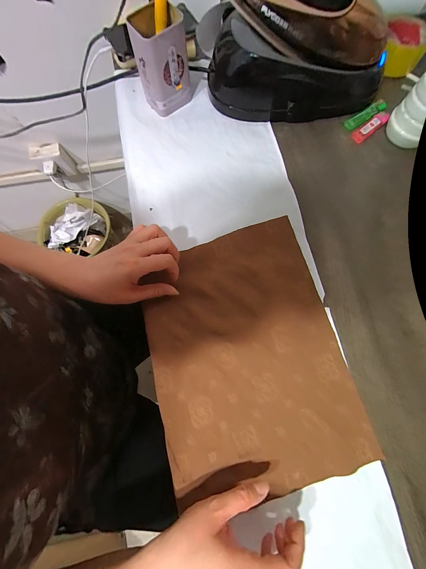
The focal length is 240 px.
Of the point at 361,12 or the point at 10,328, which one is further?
the point at 361,12

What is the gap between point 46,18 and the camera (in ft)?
1.42

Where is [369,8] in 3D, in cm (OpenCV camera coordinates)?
(22.8, -40.2, 34.5)

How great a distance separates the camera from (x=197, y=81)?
437 millimetres

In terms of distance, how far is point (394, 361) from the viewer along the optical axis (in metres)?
0.33

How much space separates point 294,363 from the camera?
1.055 ft

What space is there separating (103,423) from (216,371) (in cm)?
16.7

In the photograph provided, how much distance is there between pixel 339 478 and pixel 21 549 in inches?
12.64

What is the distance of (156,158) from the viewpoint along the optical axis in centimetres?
40.4

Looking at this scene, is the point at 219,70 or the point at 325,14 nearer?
the point at 325,14

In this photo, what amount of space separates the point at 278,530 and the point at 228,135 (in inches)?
22.06

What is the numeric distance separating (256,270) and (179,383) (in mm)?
191

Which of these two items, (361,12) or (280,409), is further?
(361,12)

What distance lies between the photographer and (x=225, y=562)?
8.29 inches

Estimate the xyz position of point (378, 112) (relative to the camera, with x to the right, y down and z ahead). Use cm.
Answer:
(29.4, -30.4, 41.8)

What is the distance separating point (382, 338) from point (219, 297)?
0.789 feet

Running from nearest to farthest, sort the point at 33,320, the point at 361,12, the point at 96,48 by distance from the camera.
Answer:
the point at 33,320, the point at 361,12, the point at 96,48

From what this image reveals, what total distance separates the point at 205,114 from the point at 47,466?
0.53 m

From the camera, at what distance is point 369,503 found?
284 millimetres

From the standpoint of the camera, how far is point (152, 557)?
223mm

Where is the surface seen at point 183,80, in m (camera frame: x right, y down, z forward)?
(-0.049, -0.336, 0.389)

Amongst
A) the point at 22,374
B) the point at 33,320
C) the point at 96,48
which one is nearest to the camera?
the point at 22,374

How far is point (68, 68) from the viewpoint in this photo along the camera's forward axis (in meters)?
0.50
